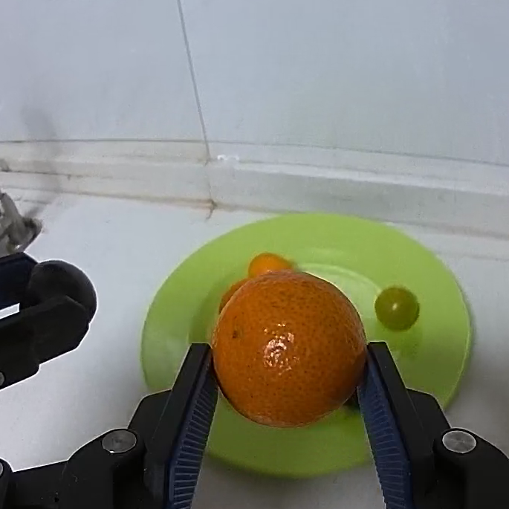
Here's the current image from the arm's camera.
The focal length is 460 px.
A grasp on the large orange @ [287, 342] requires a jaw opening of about 1.4 inches.
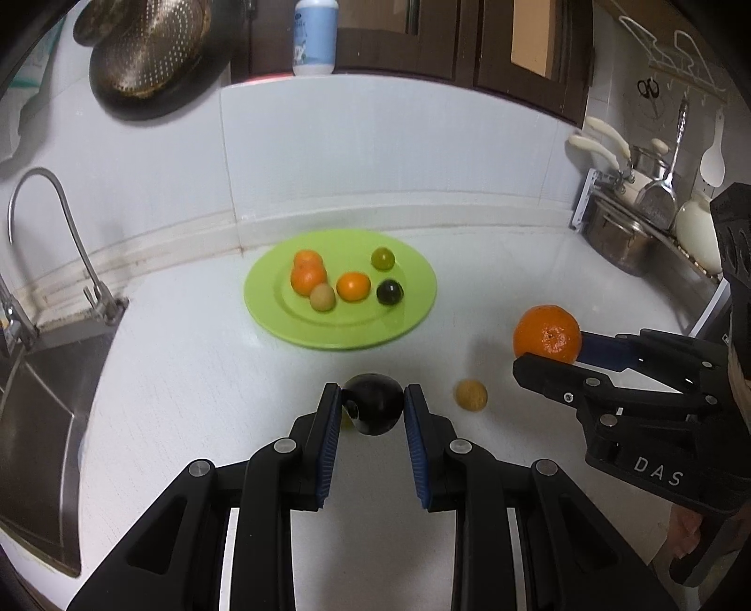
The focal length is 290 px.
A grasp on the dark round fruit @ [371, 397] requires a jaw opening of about 1.0 inches.
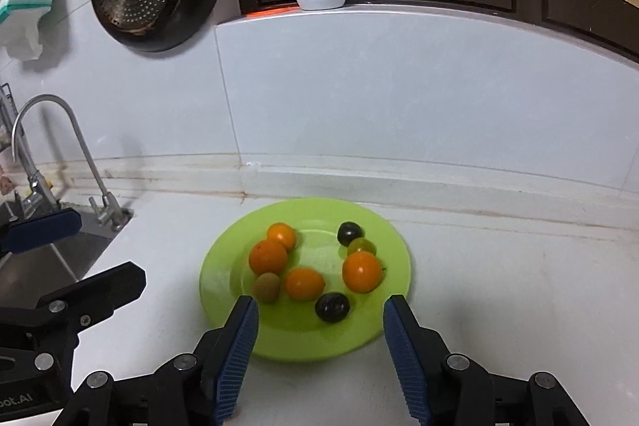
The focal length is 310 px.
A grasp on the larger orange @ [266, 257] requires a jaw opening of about 1.6 inches.
